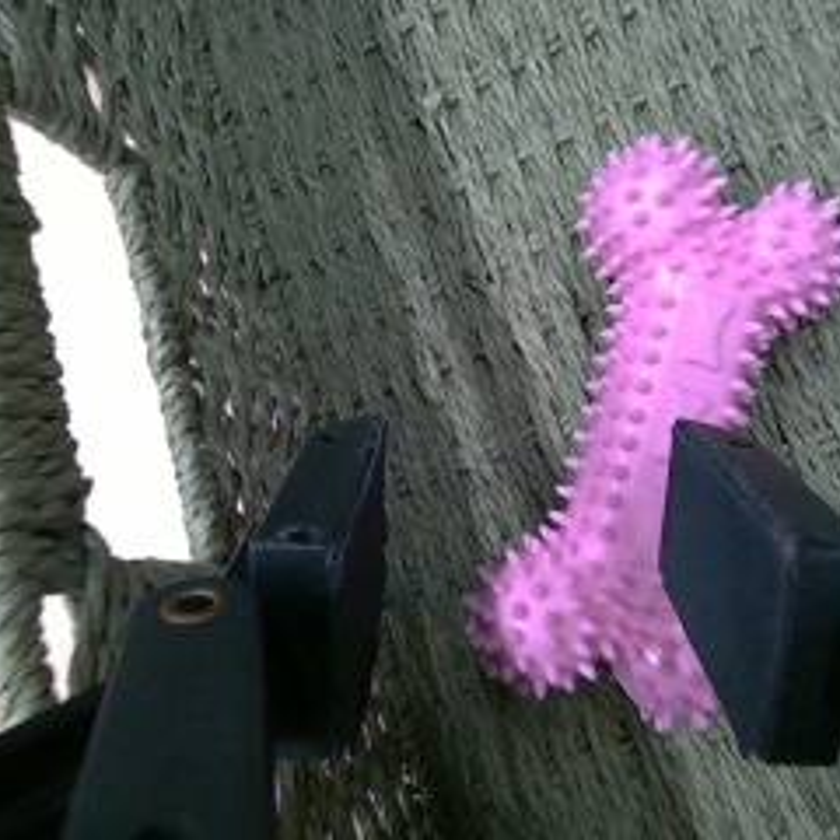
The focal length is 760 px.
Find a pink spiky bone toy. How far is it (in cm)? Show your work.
Position in the image: (722, 274)
Endpoints: (581, 676), (725, 204)
Apparent size = sqrt((725 - 581)**2 + (676 - 204)**2) = 493 px
True size ~ 10.6 cm
Distance = focal length * true size / apparent size = 760 * 10.6 / 493 = 16.3 cm
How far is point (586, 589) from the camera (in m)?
0.15
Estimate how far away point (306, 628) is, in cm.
7.2
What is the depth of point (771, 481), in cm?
8.1
